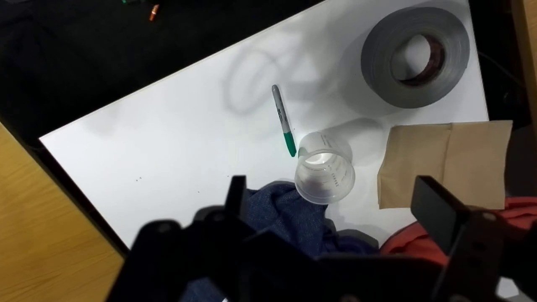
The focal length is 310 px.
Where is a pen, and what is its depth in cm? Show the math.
Location: (282, 113)
Edge pixels: (274, 84), (294, 156)
Apparent size = √((294 - 274)² + (156 - 84)²) = 75 px
Actual size ≈ 14.0 cm
Distance = focal length · actual size / apparent size = 310 · 14.0 / 75 = 57.9 cm
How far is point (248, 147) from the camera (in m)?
0.58
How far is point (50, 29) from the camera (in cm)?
117.4
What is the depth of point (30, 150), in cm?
60.5
